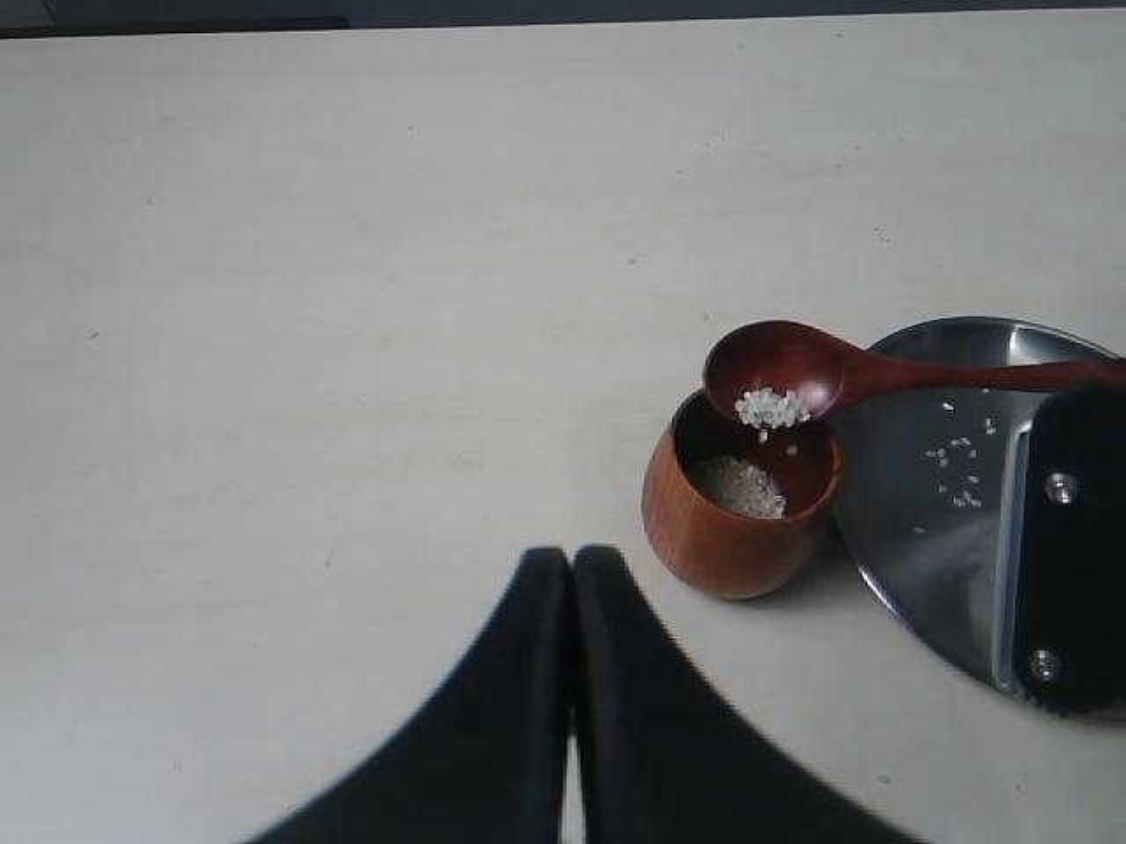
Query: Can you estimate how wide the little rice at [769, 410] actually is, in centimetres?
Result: 1.7 centimetres
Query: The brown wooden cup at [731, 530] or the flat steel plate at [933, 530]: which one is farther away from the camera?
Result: the flat steel plate
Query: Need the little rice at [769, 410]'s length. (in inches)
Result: 1.1 inches
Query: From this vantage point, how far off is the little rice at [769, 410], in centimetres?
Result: 33.9 centimetres
